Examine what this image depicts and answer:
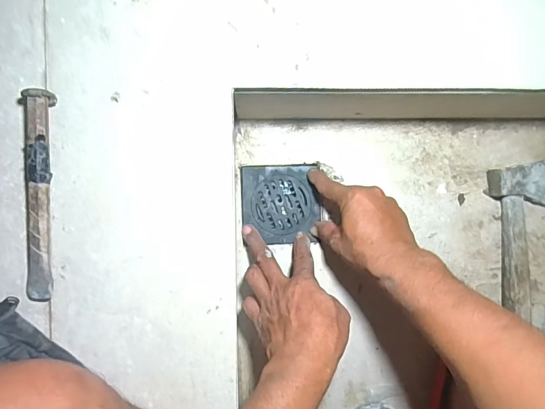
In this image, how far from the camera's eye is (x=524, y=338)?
0.289 meters

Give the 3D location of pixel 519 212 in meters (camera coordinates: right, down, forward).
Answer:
(0.319, 0.010, 0.503)

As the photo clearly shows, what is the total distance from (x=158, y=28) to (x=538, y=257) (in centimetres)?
54.8

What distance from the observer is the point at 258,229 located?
50.8 cm

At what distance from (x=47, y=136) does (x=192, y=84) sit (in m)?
0.140

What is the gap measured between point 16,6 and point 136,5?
10.9 centimetres

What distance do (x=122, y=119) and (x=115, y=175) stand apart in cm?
5.3

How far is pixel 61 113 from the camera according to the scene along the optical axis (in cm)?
37.7

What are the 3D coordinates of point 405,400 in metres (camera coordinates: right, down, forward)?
(0.176, 0.258, 0.519)

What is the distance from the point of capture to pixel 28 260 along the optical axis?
1.224 feet

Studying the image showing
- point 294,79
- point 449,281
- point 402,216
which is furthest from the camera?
point 402,216

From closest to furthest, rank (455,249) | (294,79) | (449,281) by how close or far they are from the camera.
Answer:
1. (449,281)
2. (294,79)
3. (455,249)

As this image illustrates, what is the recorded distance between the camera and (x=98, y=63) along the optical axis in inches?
15.02

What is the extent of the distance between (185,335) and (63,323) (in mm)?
114

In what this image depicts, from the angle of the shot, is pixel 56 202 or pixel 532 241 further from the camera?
pixel 532 241

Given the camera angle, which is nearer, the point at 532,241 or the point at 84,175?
the point at 84,175

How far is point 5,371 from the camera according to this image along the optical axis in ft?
0.952

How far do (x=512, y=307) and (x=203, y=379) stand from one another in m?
0.398

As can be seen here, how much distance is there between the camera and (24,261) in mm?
375

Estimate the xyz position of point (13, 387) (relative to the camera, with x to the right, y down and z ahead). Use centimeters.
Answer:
(-17.6, 12.5, 27.8)

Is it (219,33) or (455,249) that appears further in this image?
(455,249)

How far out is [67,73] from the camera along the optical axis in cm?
38.0

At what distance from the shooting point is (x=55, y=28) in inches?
14.99
